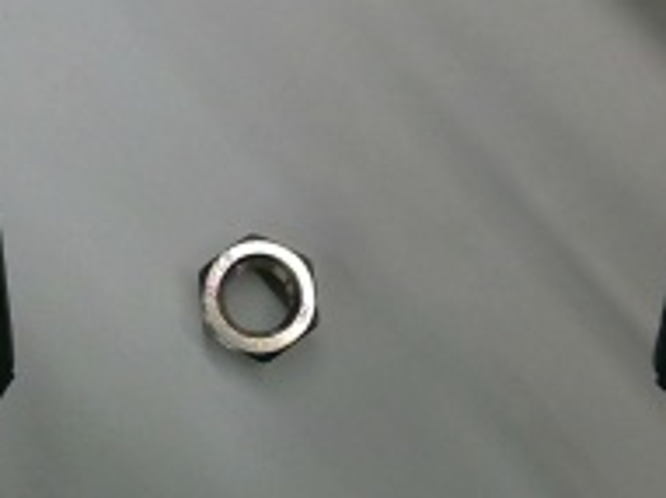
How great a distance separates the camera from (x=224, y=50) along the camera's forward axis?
0.154 meters

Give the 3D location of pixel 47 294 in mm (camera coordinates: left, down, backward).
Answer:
(54, 9, -141)

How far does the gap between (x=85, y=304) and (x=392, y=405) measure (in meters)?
0.061

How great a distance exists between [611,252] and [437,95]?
48 millimetres

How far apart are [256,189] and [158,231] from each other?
0.069 ft

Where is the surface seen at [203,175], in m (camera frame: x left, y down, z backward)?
(0.026, -0.015, -0.149)

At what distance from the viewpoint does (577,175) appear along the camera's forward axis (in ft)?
0.530

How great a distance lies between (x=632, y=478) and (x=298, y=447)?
0.211 ft

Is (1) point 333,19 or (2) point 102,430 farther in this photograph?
(1) point 333,19

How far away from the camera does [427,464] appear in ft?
0.483

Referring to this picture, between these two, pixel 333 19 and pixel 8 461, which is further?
pixel 333 19

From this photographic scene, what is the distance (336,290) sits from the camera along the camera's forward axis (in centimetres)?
15.0

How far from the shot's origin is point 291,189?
0.151m

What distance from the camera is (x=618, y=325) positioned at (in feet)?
0.517

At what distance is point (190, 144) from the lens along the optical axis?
0.150 meters

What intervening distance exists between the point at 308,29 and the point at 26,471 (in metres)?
0.103

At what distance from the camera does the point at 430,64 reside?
16.0 centimetres

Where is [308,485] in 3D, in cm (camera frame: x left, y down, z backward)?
(0.5, 4.3, -14.3)

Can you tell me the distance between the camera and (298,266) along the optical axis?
0.140 m

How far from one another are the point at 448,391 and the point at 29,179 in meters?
0.091
